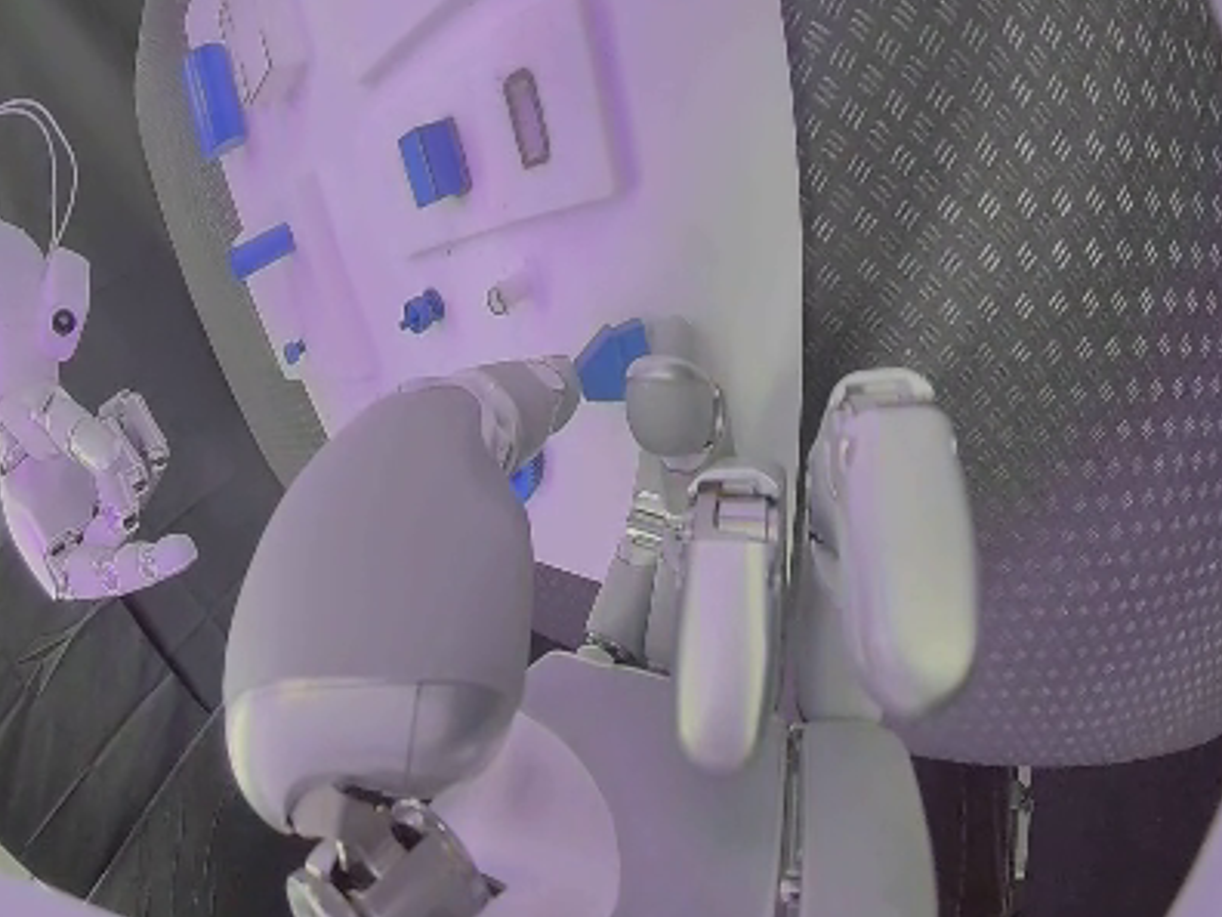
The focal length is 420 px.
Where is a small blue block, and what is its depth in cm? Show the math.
Location: (433, 155)
Opposite edges: (424, 128), (444, 197)
Size in the image = √((444 - 424)² + (197 - 128)²) = 72 px
Actual size ≈ 2.0 cm
Depth = focal length × actual size / size in the image = 420 × 2.0 / 72 = 11.7 cm
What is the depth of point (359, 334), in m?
0.212
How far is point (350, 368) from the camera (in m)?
0.224
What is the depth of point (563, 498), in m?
0.188
